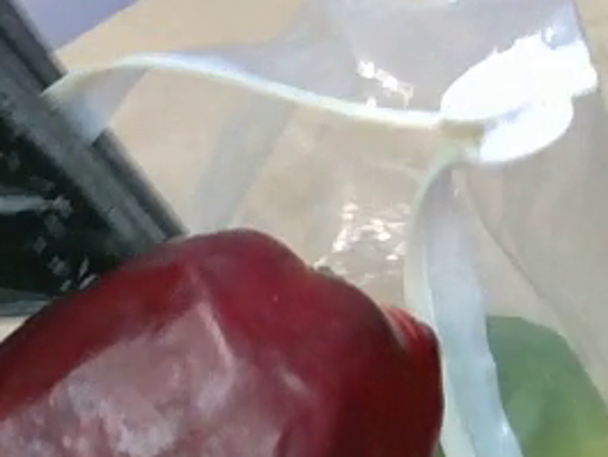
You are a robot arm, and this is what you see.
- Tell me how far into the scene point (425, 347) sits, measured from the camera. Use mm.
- Depth: 147 millimetres.
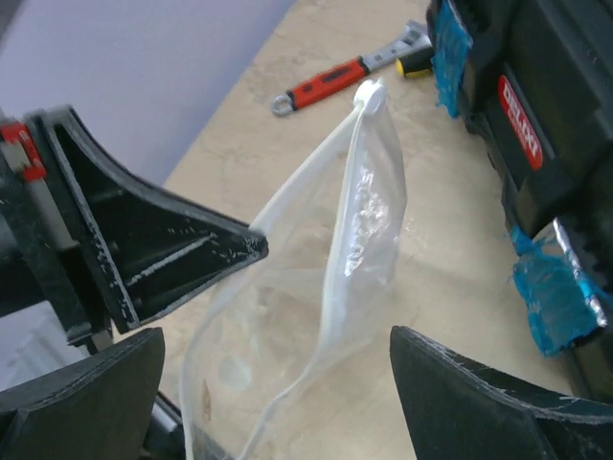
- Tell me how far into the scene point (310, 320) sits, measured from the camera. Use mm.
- Depth: 430 millimetres.
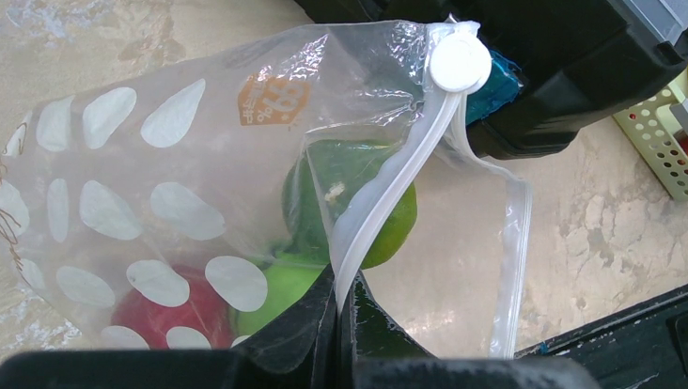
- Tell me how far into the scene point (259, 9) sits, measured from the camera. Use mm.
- Depth: 364 millimetres.
